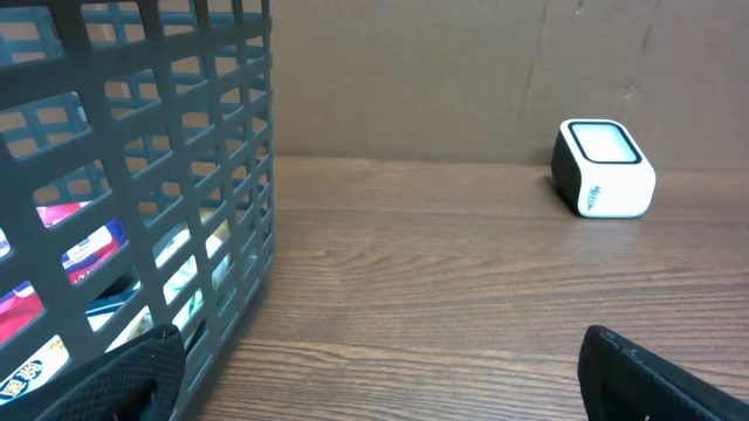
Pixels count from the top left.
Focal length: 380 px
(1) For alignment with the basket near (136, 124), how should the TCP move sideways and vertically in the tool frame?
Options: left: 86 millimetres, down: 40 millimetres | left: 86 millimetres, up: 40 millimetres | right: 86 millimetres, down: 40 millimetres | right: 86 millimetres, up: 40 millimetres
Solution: left: 86 millimetres, up: 40 millimetres
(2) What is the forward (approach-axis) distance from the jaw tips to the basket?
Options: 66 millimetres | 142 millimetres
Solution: 66 millimetres
